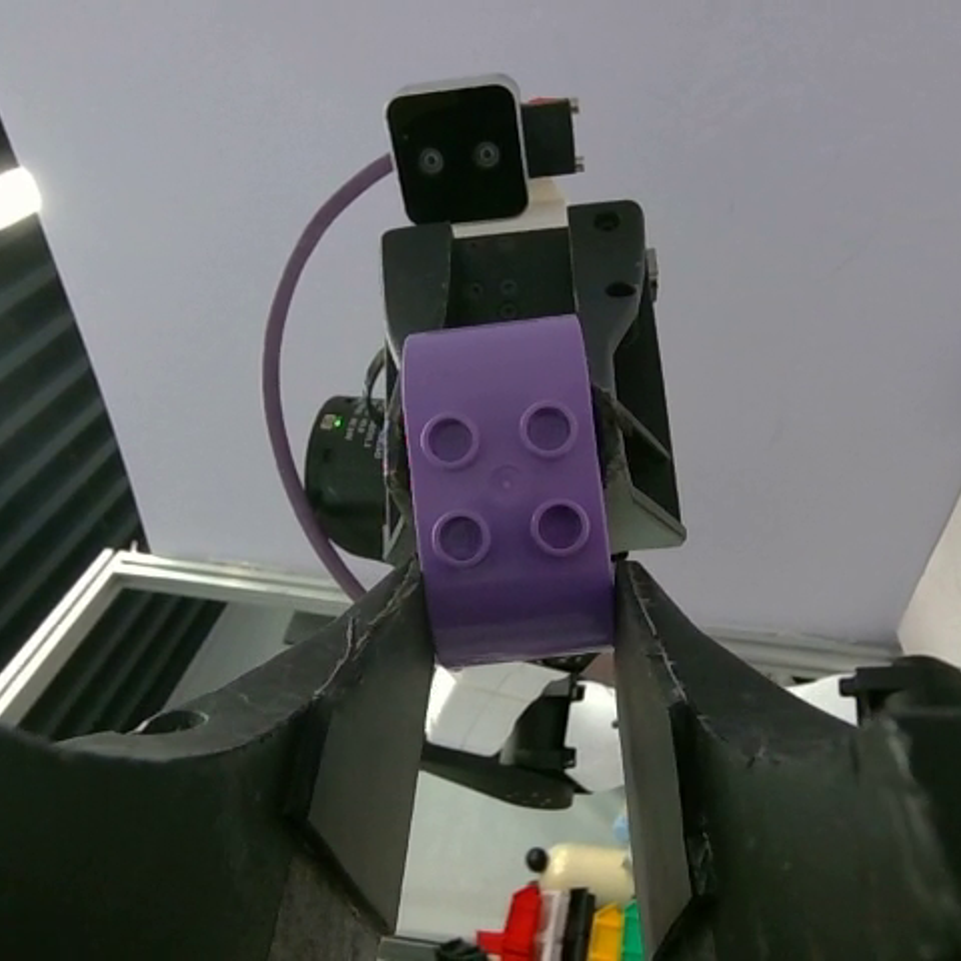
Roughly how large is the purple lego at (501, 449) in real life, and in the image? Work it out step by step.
Real size ~ 5.8 cm
Endpoints: (486, 327), (527, 659)
Size in pixels = sqrt((527 - 486)**2 + (659 - 327)**2) = 335 px
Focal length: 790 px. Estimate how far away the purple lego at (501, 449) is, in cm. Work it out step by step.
Depth = focal length * real size / size in pixels = 790 * 5.8 / 335 = 13.7 cm
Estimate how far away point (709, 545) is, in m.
0.827
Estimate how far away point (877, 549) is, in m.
0.791
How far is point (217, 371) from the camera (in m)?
0.788
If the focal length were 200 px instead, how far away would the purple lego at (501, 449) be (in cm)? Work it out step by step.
Depth = focal length * real size / size in pixels = 200 * 5.8 / 335 = 3.5 cm
